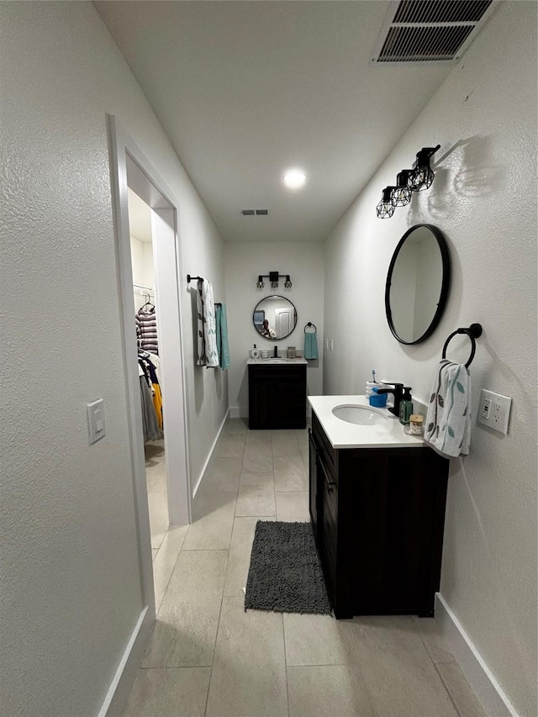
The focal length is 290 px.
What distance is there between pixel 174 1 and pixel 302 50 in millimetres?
488

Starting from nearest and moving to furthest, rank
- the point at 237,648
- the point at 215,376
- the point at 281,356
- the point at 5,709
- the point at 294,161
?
the point at 5,709
the point at 237,648
the point at 294,161
the point at 215,376
the point at 281,356

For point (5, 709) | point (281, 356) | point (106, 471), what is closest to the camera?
point (5, 709)

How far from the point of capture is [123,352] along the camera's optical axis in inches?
45.3

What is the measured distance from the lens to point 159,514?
7.21 feet

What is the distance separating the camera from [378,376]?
6.94ft

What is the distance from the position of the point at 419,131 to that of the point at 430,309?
94 centimetres

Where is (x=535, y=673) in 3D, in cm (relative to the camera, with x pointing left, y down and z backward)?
(-83, 98, -89)

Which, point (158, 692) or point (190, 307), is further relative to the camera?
point (190, 307)

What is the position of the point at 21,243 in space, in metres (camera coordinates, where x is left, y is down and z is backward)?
(0.58, -0.27, -0.67)

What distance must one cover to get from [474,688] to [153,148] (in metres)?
2.76

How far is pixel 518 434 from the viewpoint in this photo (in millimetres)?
952

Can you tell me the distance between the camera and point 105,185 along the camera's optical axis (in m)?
1.03

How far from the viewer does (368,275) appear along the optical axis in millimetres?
2305

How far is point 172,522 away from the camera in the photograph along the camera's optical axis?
2.07 meters

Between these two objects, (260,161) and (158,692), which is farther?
(260,161)

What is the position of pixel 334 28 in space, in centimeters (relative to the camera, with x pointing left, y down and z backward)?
(-24, -122, -106)

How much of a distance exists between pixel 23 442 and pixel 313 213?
2957 mm

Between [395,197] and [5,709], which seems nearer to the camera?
[5,709]

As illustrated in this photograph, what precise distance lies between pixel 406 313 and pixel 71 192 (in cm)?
166

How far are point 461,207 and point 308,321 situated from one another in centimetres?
294

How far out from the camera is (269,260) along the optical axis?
400 cm

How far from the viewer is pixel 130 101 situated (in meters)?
1.22
